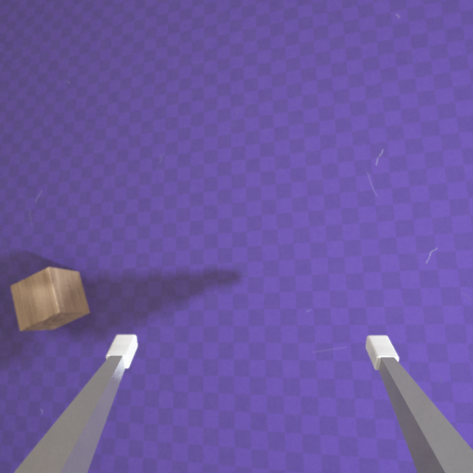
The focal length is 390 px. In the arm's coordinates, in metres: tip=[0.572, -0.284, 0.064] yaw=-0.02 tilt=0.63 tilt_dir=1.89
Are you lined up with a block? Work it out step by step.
Block: at (49, 299)
Spot straight below the gripper: (281, 333)
Offset right in the image ≈ -0.159 m
Offset up in the image ≈ 0.023 m
Image right, in the arm's axes = (cos(yaw), sin(yaw)) = (cos(-0.02), sin(-0.02)) = (1.000, -0.020)
Image up, in the arm's axes = (-sin(yaw), cos(yaw)) = (0.020, 1.000)
Move = offset right * image right + offset up * image up = -0.159 * (1.000, -0.020) + 0.023 * (0.020, 1.000) = (-0.159, 0.026) m
New position = tip + move = (0.572, -0.284) + (-0.159, 0.026) = (0.413, -0.258) m
Length of the move = sqrt((-0.159)^2 + 0.026^2) = 0.161 m
Lined up (within 0.02 m)? 0.161 >= 0.02, so no
